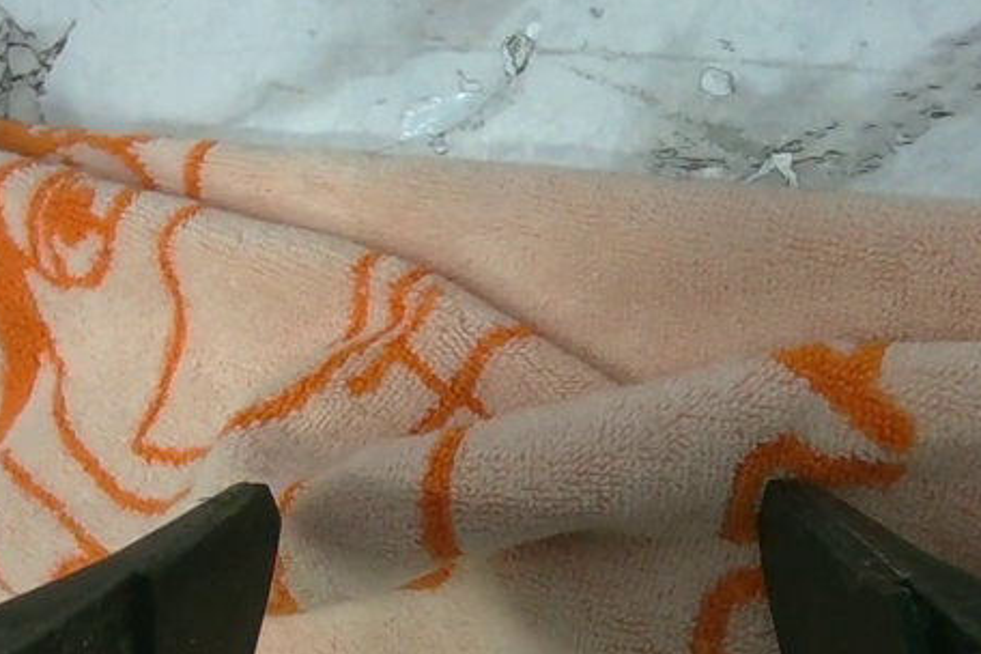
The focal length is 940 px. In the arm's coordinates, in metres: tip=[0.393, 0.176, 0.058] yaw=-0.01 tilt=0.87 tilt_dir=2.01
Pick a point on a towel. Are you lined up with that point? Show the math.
Towel: at (513, 358)
Spot straight below the gripper: (519, 500)
Gap right in the image ≈ -0.011 m
Gap up in the image ≈ 0.021 m
Image right, in the arm's axes = (cos(yaw), sin(yaw)) = (cos(-0.01), sin(-0.01)) = (1.000, -0.010)
Image up, in the arm's axes = (-sin(yaw), cos(yaw)) = (0.010, 1.000)
Move = gap right × image right + gap up × image up = -0.011 × (1.000, -0.010) + 0.021 × (0.010, 1.000) = (-0.011, 0.021) m
New position = tip + move = (0.393, 0.176) + (-0.011, 0.021) = (0.382, 0.197) m
Distance to move = √((-0.011)² + 0.021²) = 0.024 m
Lined up (within 0.02 m)? 0.024 ≥ 0.02, so no
